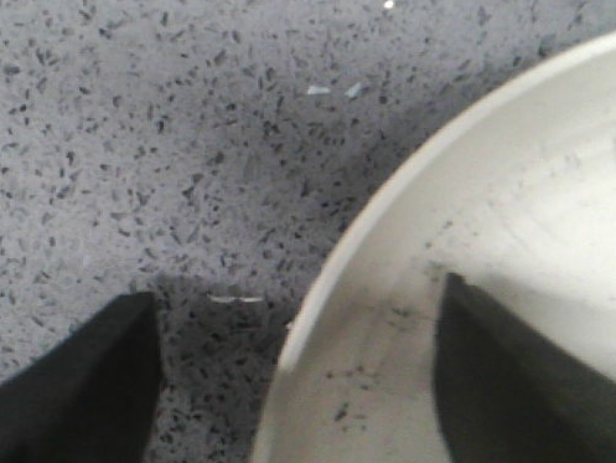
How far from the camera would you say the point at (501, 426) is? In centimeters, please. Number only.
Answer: 9.4
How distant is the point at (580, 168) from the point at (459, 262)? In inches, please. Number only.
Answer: 1.2
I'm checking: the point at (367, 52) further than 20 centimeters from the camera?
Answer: no
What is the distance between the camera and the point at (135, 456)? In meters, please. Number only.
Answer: 0.102
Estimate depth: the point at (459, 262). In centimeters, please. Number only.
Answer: 13.1
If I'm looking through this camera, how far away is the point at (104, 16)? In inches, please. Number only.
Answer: 5.5
